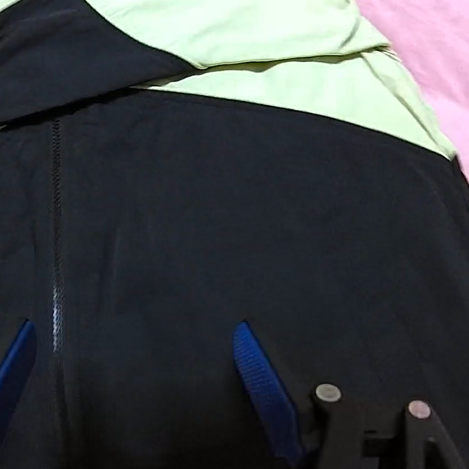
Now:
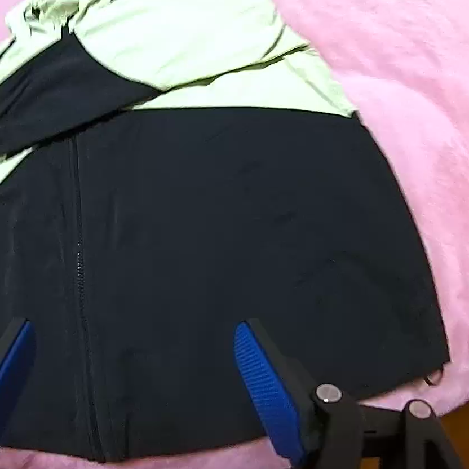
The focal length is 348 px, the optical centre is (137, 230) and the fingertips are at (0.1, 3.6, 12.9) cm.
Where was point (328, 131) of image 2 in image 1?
[417, 172]
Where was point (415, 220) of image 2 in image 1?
out of view
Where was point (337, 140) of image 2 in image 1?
[427, 187]
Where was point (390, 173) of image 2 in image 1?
out of view
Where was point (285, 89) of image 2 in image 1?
[368, 100]
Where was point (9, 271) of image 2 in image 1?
out of view
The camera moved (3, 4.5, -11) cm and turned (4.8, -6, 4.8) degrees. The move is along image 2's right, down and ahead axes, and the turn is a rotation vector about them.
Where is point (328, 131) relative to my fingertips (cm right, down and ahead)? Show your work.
Match in image 1: (417, 172)
Lens distortion: too large to triangulate
Depth ~ 25.2 cm
Right of the camera ~ 16.0 cm
Down from the camera ~ -8.3 cm
Offset = (right, down, depth) - fingertips = (16.0, -8.3, 25.2) - (0.1, 3.6, 12.9) = (15.9, -11.9, 12.3) cm
Would closing now pinch that exact spot? no
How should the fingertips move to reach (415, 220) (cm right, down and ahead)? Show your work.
Match in image 1: out of view, so can't triangulate
Depth ~ 20.2 cm
Right of the camera ~ 21.1 cm
Down from the camera ~ -0.8 cm
Offset = (right, down, depth) - fingertips = (21.1, -0.8, 20.2) - (0.1, 3.6, 12.9) = (21.0, -4.4, 7.3) cm
Would closing now pinch that exact spot? no
